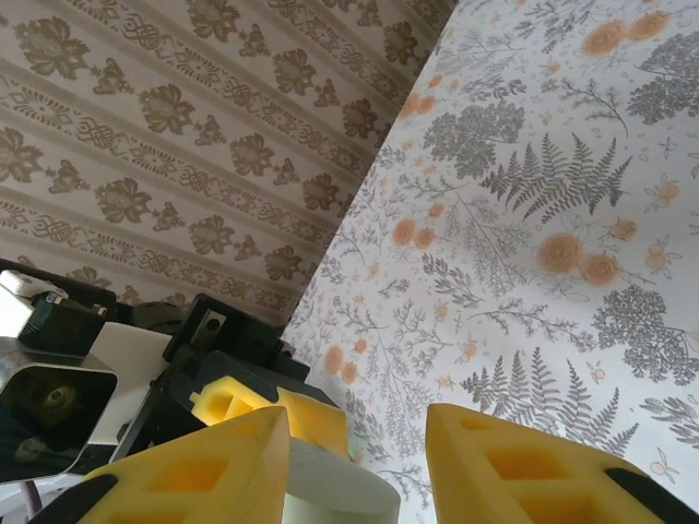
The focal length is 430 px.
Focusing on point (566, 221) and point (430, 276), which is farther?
point (430, 276)

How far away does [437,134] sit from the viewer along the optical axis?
59.2 centimetres

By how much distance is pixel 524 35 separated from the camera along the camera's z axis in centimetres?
53.0

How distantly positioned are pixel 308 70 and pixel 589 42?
0.386 metres

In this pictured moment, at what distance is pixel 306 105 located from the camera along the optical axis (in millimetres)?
675

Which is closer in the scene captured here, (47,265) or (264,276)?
(47,265)

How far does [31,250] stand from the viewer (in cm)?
56.1

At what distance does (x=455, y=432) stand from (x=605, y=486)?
0.078 ft

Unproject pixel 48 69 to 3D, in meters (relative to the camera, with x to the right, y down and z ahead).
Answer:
(-0.364, -0.230, 0.504)

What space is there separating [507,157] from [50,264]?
0.611 metres

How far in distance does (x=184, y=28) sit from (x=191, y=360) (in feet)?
1.771

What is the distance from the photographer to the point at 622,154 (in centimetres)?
39.2

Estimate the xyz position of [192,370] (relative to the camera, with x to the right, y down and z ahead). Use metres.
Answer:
(-0.066, 0.045, 0.176)

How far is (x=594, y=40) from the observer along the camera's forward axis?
45.2 centimetres

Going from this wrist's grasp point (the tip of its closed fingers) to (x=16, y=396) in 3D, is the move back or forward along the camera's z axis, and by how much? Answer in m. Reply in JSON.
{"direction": "forward", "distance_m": 0.038}

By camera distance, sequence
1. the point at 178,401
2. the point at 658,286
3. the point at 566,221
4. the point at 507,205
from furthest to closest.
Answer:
1. the point at 507,205
2. the point at 566,221
3. the point at 658,286
4. the point at 178,401

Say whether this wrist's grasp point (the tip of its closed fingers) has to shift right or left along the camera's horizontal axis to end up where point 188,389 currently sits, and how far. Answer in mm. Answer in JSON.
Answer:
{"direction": "left", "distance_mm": 67}

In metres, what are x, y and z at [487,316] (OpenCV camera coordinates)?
(0.140, 0.056, 0.442)

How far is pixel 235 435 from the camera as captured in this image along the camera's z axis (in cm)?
7.7

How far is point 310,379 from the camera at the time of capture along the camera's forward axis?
62.5cm

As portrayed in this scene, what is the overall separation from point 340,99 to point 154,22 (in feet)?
0.938

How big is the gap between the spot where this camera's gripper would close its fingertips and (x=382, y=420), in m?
0.435

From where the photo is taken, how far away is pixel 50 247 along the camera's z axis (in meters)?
0.571

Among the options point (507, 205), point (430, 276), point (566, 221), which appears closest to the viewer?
point (566, 221)

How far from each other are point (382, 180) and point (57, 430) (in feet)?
1.827

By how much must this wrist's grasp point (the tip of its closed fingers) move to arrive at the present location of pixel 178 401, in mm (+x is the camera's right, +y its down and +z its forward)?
(-70, 20, 75)

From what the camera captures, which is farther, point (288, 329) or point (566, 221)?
point (288, 329)
